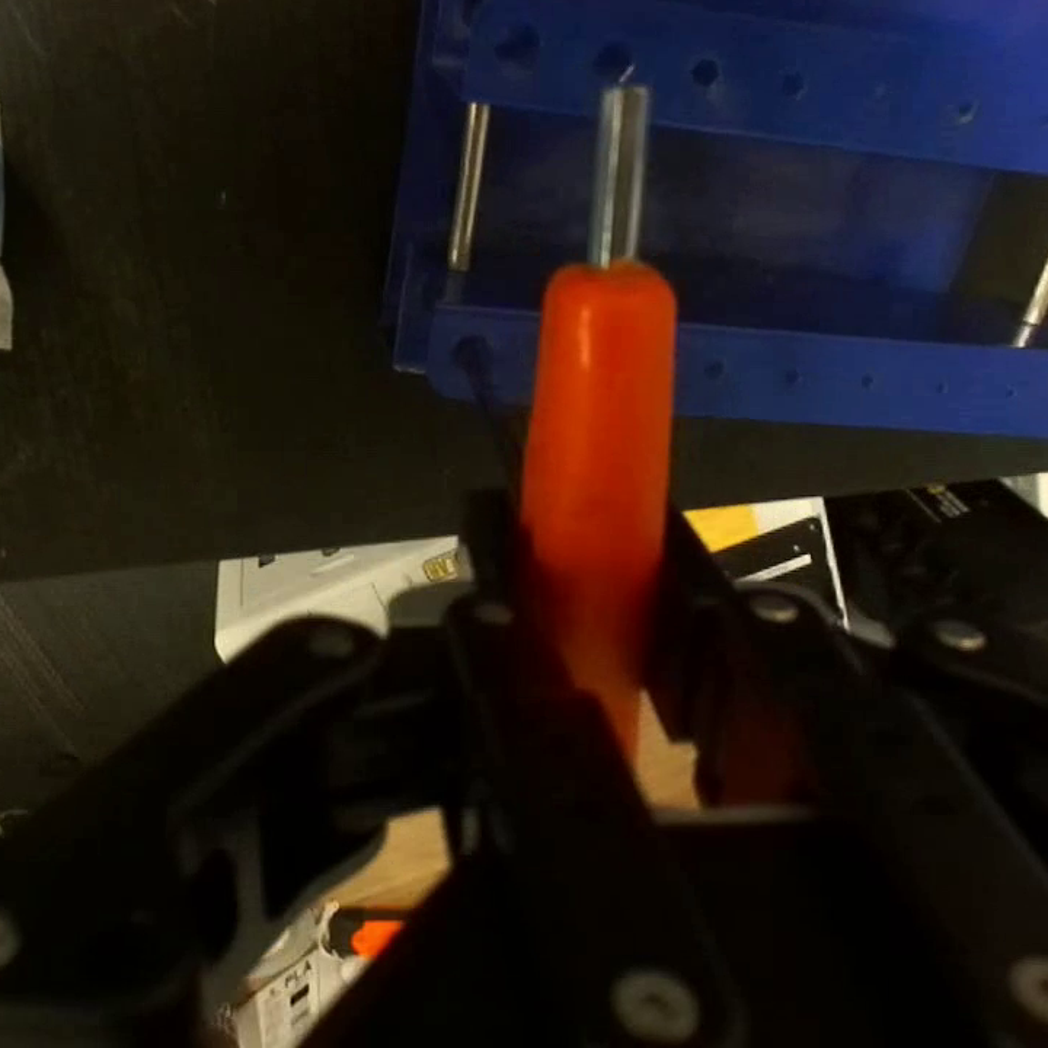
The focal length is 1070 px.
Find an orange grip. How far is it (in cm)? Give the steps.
Pixel: (597, 456)
Endpoints: (522, 499), (665, 513)
Apparent size = √((665 - 522)² + (513 - 499)²) = 144 px
Physical size ≈ 1.9 cm
Distance = focal length · physical size / apparent size = 1070 · 1.9 / 144 = 14.1 cm
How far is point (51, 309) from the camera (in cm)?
32.4
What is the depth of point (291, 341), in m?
0.336
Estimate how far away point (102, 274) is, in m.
0.320
